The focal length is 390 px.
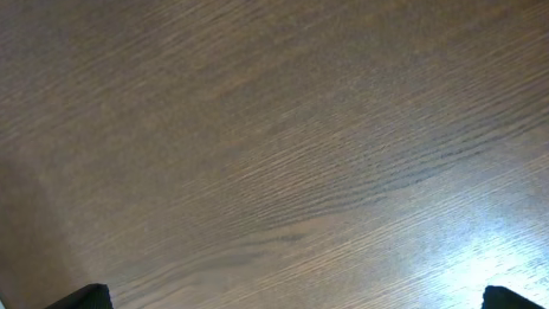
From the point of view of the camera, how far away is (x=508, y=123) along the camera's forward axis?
290 mm

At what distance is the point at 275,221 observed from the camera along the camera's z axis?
0.316m

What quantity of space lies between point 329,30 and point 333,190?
12.5 centimetres

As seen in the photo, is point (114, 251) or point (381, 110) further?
point (114, 251)

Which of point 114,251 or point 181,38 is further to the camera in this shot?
point 114,251

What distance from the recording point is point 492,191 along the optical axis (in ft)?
0.975

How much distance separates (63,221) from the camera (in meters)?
0.333

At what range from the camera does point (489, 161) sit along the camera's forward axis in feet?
0.967

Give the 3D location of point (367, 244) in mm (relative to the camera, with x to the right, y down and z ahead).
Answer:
(77, 74, 312)

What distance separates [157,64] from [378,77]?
0.173m

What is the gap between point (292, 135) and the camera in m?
0.306

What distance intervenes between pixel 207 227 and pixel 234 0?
182 millimetres

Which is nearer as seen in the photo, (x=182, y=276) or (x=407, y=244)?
(x=407, y=244)

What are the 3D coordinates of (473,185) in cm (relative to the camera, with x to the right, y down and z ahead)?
(15.9, 2.5, 29.8)

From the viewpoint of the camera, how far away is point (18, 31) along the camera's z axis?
12.41 inches

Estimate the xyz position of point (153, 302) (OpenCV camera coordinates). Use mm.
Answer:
(-105, 129, 335)

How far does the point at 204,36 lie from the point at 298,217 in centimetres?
16.2

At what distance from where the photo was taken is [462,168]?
297 millimetres

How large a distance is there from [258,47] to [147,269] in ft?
0.680

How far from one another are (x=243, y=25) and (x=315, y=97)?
0.079 meters

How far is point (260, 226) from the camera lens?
0.318m
